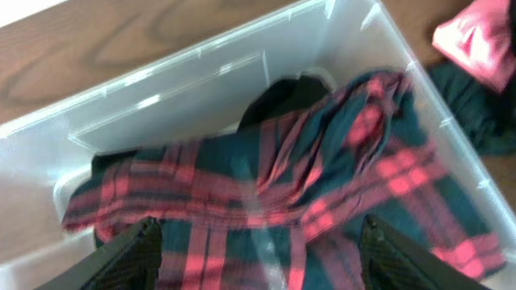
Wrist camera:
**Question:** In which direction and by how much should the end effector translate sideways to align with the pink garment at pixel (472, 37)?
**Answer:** right 249 mm

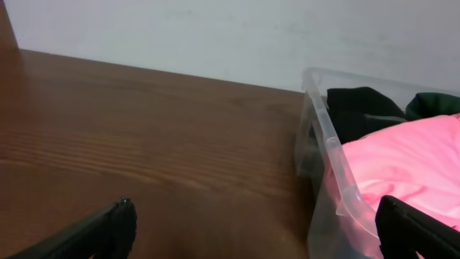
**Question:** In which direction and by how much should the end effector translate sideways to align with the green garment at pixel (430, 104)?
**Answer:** right 242 mm

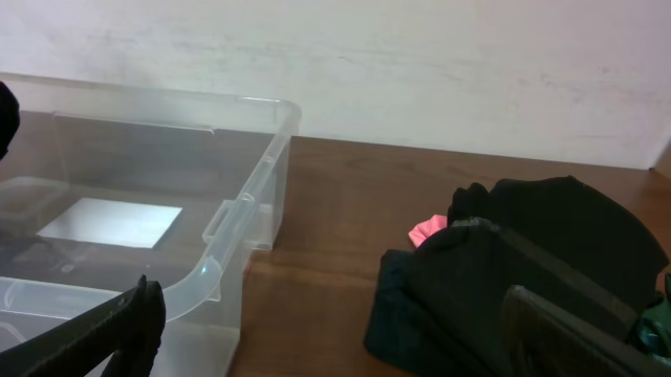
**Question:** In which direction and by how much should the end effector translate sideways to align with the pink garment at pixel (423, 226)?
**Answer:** right 95 mm

